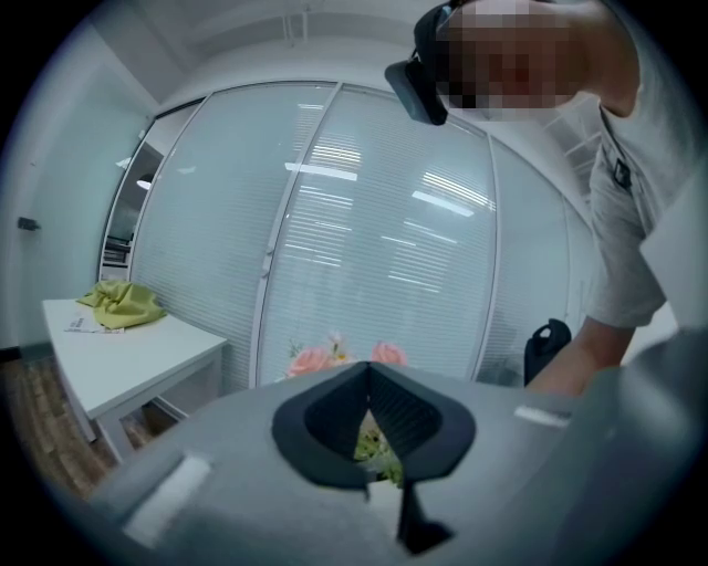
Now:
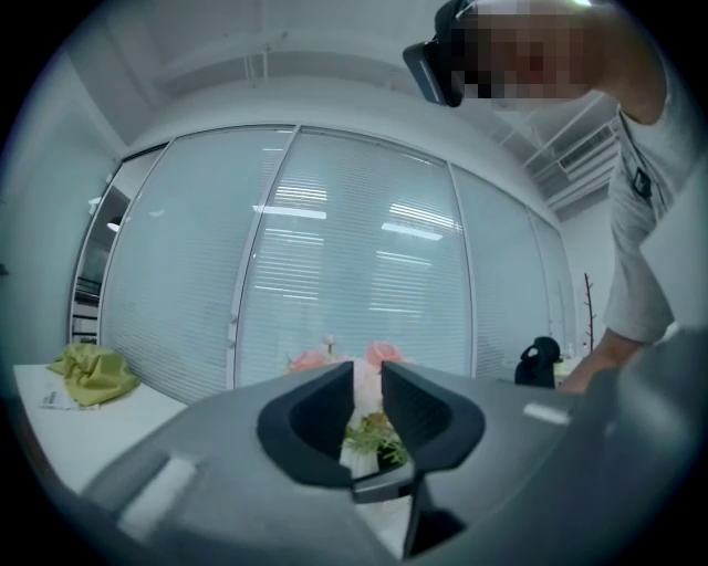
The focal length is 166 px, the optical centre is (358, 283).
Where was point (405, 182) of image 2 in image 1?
[444, 146]
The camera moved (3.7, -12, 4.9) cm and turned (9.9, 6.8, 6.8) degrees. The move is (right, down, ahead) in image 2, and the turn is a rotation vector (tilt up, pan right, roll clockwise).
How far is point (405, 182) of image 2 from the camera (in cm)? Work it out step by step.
Match in image 1: (444, 146)
Lens distortion: too large to triangulate
Depth by eye ≈ 91.8 cm
